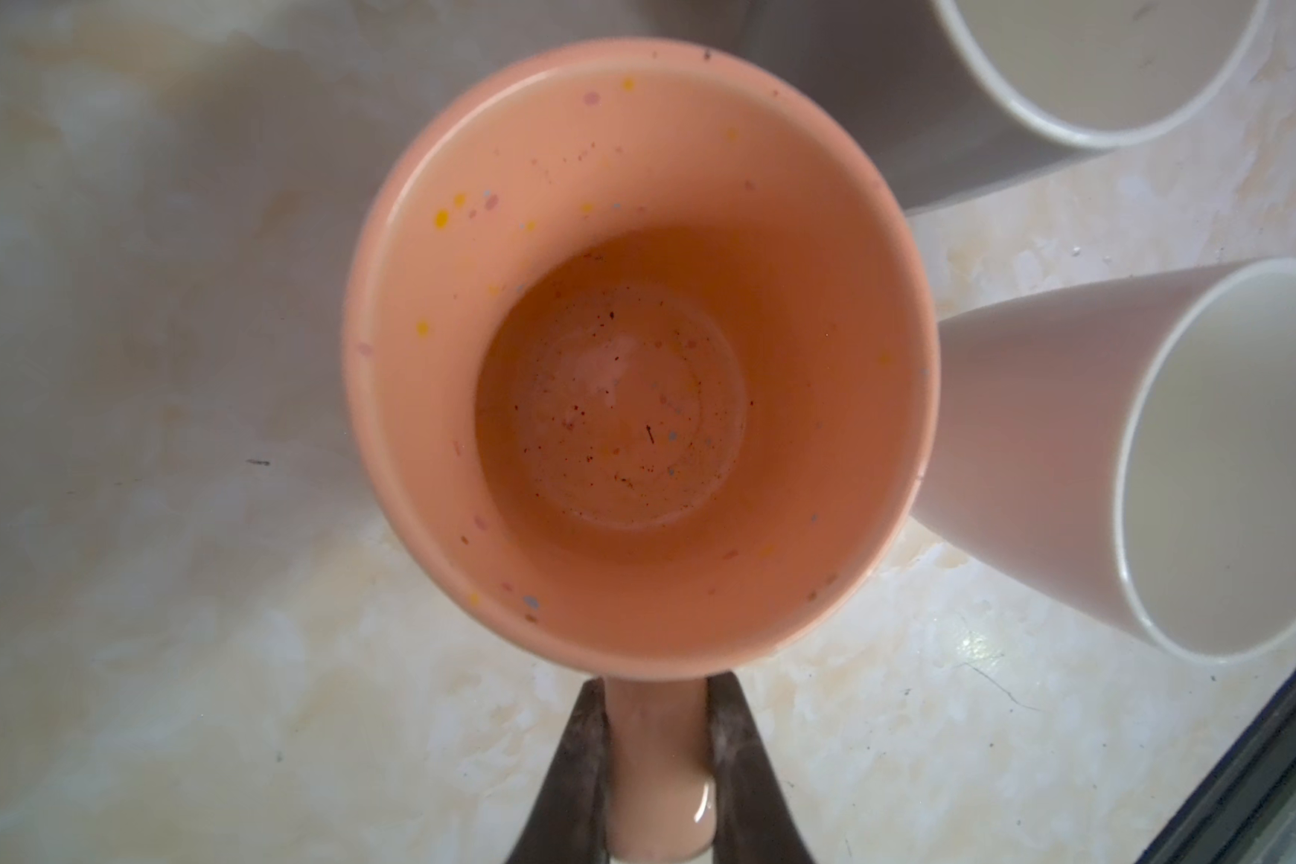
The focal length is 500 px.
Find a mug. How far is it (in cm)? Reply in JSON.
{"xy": [592, 426], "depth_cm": 13.4}
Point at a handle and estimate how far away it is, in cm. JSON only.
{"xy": [661, 823], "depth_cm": 7.8}
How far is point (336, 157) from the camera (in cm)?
14.3
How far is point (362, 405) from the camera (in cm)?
6.6
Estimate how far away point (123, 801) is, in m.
0.149
